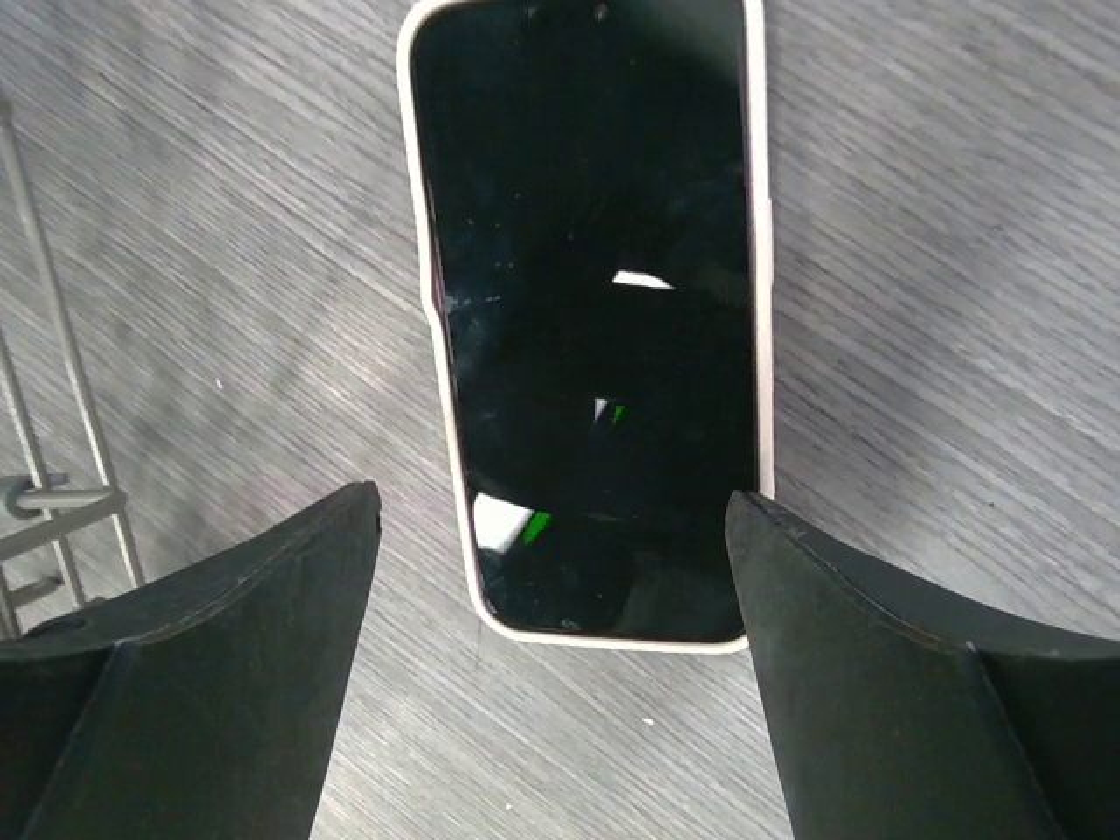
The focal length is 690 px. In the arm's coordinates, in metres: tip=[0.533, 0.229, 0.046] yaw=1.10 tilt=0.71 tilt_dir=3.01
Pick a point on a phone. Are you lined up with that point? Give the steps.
Phone: at (587, 315)
Where the gripper would land if lowered vertically: (569, 480)
Error right in the image ≈ 0.006 m
Error up in the image ≈ 0.040 m
Image right, in the arm's axes = (cos(yaw), sin(yaw)) = (cos(1.10), sin(1.10)) = (0.454, 0.891)
Image up, in the arm's axes = (-sin(yaw), cos(yaw)) = (-0.891, 0.454)
Move = error right · image right + error up · image up = 0.006 · (0.454, 0.891) + 0.040 · (-0.891, 0.454) = (-0.033, 0.024) m
Goal = tip + move = (0.533, 0.229) + (-0.033, 0.024) = (0.500, 0.253) m
Distance to move = √((-0.033)² + 0.024²) = 0.041 m
Lined up (within 0.02 m)? 0.041 ≥ 0.02, so no
